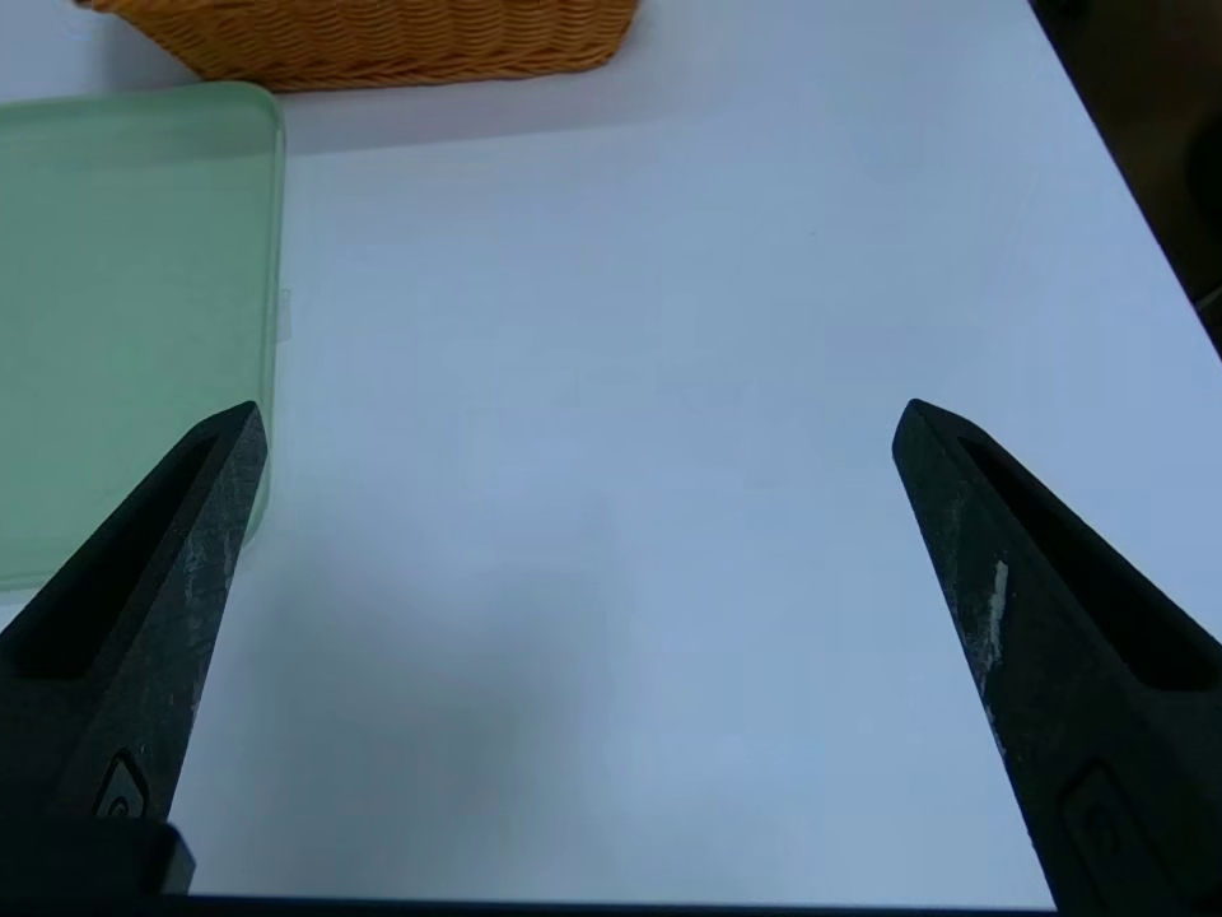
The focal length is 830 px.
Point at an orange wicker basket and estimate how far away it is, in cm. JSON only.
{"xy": [292, 46], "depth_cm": 40.0}
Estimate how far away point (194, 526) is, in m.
0.092
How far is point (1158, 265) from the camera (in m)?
0.361
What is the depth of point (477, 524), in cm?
32.6
